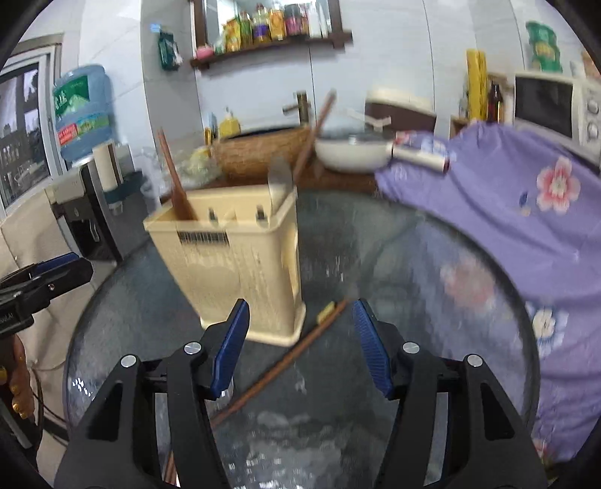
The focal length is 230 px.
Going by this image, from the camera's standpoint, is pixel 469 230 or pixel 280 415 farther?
pixel 469 230

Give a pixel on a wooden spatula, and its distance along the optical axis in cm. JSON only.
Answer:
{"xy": [177, 188], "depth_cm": 22.4}

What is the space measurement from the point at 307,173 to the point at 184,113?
70.3 cm

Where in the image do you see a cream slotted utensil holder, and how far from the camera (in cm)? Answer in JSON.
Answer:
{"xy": [240, 271], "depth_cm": 18.8}

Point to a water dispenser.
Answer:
(83,113)

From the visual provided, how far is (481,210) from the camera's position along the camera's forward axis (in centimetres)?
46.1

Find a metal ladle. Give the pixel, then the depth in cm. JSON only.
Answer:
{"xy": [281, 181], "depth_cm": 19.1}

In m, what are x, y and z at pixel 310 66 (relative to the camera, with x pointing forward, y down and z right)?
(0.839, -0.813, 0.045)

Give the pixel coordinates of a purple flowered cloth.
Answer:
[507,211]

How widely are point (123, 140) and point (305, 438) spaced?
1125mm

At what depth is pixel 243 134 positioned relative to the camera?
3.051ft

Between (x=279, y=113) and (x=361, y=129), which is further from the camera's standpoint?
(x=279, y=113)

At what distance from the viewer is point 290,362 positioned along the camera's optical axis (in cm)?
22.7

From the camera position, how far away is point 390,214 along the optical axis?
481 mm

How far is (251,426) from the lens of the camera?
165mm

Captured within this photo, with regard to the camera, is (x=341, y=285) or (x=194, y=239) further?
(x=341, y=285)

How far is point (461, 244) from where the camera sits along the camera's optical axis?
0.359m

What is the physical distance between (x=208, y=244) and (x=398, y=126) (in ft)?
2.756

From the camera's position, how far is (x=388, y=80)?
2.708 ft

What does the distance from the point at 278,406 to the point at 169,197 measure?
2.731ft

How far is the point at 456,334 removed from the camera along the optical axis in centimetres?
21.8

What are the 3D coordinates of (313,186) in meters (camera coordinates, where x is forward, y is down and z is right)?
(0.685, -0.169, 0.041)
